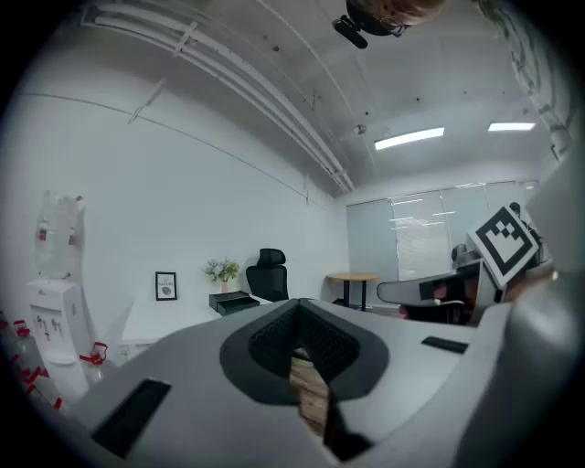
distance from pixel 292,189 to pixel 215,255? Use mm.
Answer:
1519 millimetres.
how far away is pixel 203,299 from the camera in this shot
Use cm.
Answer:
96 centimetres.
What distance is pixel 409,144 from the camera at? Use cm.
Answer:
227 centimetres.
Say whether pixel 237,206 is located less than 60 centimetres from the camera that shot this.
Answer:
No.
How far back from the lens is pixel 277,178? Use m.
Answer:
1.88 metres.
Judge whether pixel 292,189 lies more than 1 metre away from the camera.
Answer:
Yes.
